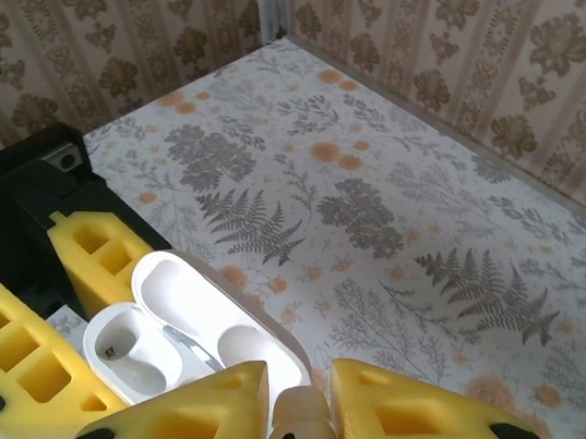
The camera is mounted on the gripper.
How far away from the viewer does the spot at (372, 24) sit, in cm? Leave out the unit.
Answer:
67.7
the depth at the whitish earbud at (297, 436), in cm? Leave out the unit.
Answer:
7.4
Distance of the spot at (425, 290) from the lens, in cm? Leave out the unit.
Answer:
47.3
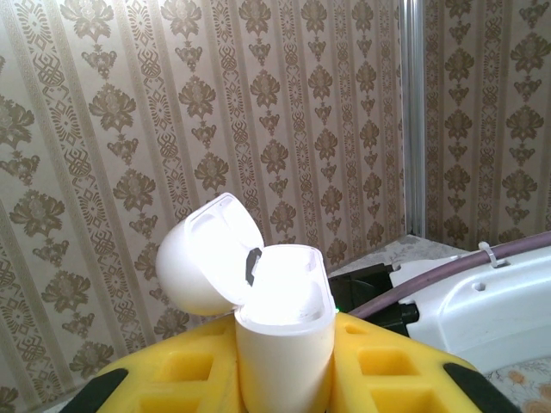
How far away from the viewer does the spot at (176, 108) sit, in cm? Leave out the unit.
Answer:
58.2
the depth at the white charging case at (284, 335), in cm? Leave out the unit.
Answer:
6.1
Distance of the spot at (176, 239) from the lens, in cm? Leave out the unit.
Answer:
6.3
